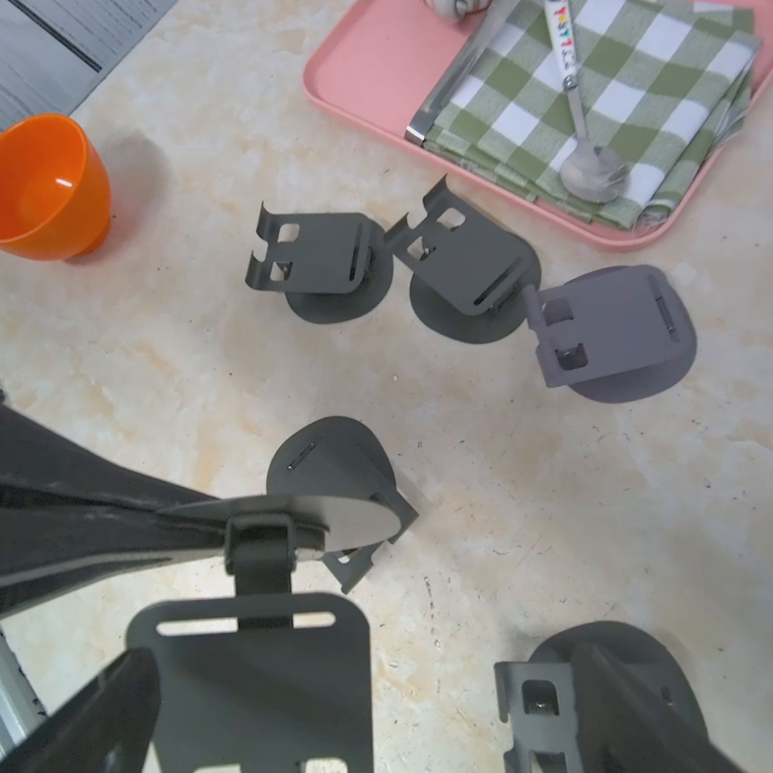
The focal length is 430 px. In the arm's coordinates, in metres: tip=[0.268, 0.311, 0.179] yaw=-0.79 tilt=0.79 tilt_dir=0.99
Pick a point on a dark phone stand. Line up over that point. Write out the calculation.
Dark phone stand: at (250, 668)
Spot straight below the gripper: (375, 652)
Offset right in the image ≈ -0.028 m
Offset up in the image ≈ -0.004 m
Image right, in the arm's axes = (cos(yaw), sin(yaw)) = (cos(-0.79), sin(-0.79)) = (0.704, -0.710)
Image up, in the arm's axes = (-sin(yaw), cos(yaw)) = (0.710, 0.704)
Move = offset right × image right + offset up × image up = -0.028 × (0.704, -0.710) + (-0.004) × (0.710, 0.704) = (-0.023, 0.017) m
New position = tip + move = (0.268, 0.311) + (-0.023, 0.017) = (0.245, 0.328) m
Length of the move = √((-0.023)² + 0.017²) = 0.029 m
Lined up before the move (within 0.02 m)? 0.029 ≥ 0.02, so no
